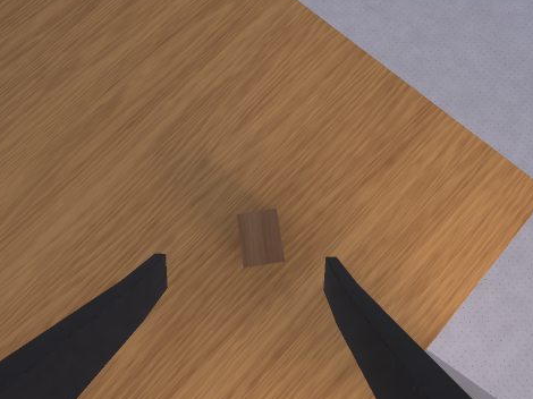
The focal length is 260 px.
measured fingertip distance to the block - 4.6 inches
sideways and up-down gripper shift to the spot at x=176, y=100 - Left: 4.3 inches, up: 4.8 inches
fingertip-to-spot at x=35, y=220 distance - 13.0 inches
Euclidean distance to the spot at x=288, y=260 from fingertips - 6.9 inches
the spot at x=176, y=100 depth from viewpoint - 13.4 inches
